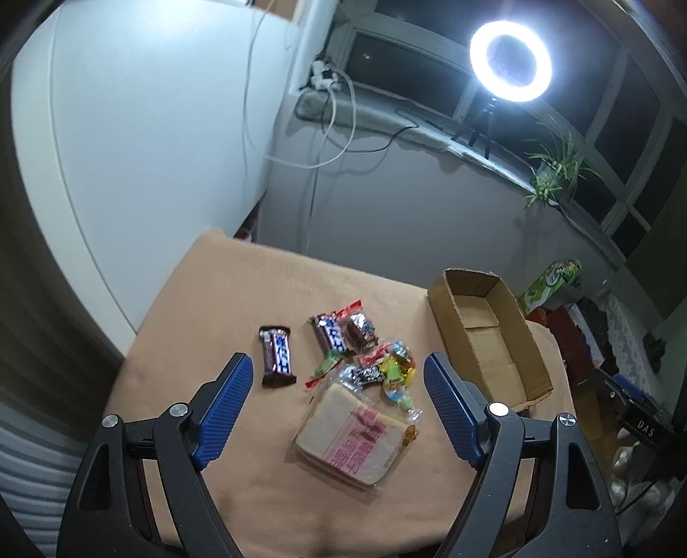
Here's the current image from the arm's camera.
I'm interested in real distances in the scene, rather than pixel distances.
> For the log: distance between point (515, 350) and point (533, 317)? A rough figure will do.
65 cm
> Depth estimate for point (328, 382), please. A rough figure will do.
30 cm
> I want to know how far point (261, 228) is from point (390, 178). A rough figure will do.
48 cm
